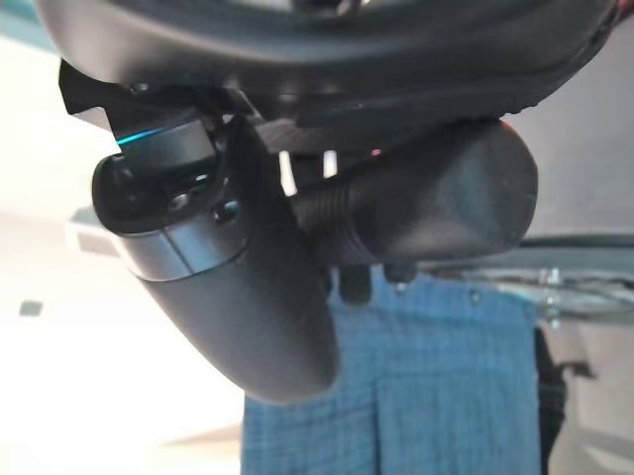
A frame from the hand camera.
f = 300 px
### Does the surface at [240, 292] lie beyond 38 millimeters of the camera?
yes

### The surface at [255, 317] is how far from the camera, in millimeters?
71 millimeters

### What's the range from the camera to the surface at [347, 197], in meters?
0.080 meters

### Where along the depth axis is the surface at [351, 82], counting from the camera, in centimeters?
4.9 centimeters

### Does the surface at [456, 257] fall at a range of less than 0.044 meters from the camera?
no

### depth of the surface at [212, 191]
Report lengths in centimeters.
5.4 centimeters

